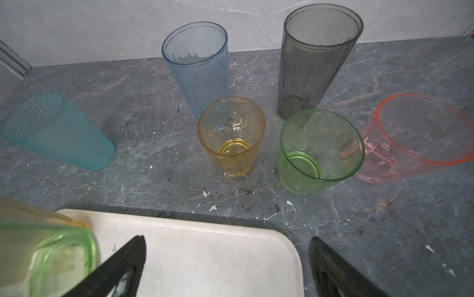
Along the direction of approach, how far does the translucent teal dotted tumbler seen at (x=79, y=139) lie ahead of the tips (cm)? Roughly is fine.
16 centimeters
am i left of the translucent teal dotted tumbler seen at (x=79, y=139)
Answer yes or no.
no
